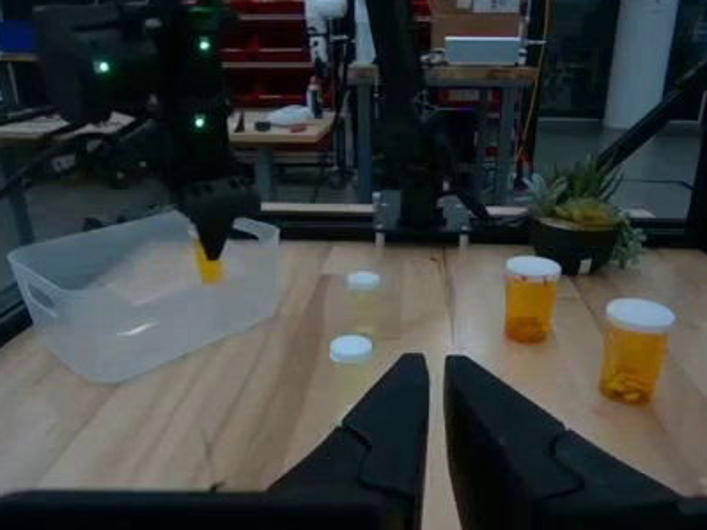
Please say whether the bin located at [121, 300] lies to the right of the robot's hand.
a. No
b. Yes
a
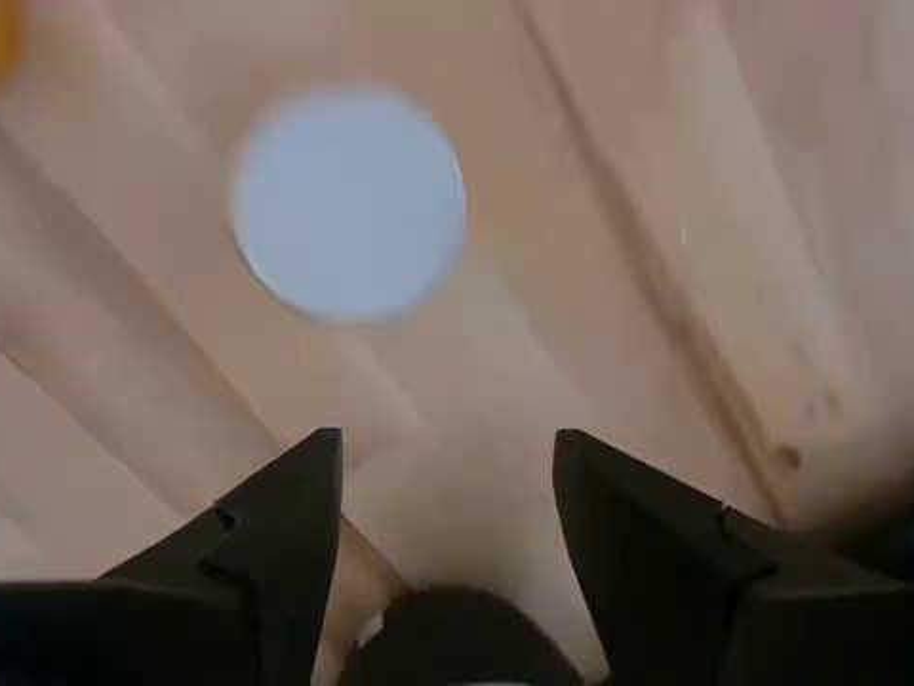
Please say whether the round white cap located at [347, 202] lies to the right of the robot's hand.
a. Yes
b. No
b
